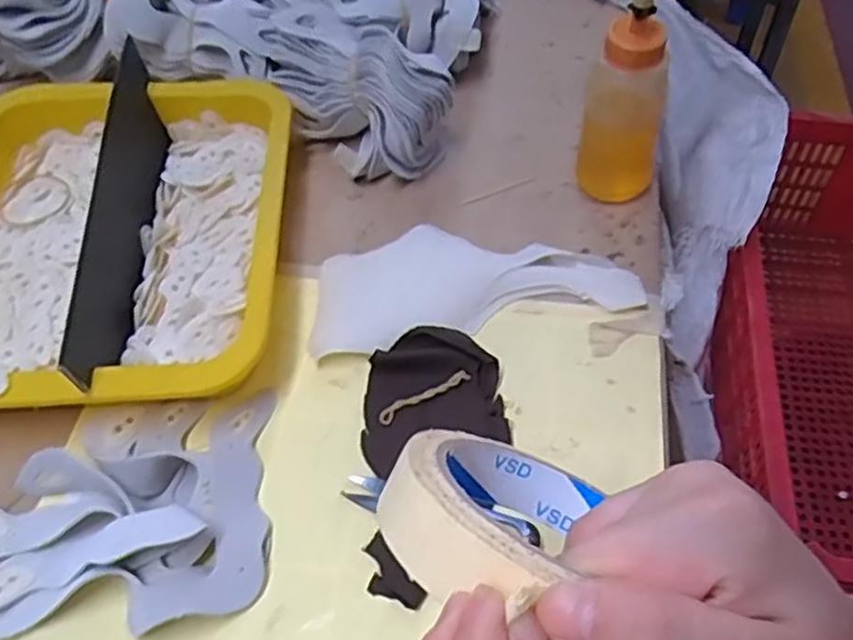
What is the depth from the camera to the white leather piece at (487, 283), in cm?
45.5
